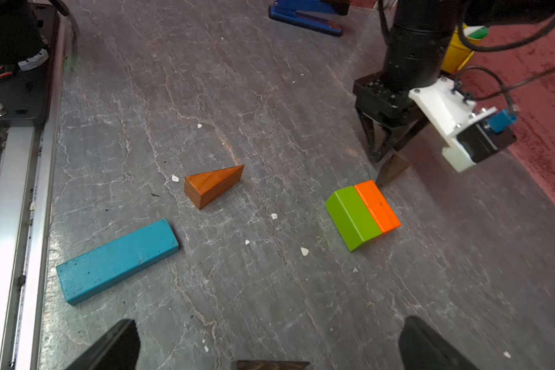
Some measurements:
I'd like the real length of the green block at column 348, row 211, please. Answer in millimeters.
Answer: Approximately 59 millimeters
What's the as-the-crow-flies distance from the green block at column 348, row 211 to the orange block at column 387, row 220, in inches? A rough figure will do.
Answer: Approximately 2 inches
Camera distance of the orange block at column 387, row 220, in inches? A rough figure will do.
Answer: Approximately 12 inches
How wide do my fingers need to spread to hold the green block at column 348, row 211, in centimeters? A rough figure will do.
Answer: Approximately 4 centimeters
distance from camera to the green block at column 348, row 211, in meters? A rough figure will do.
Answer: Approximately 0.31 meters
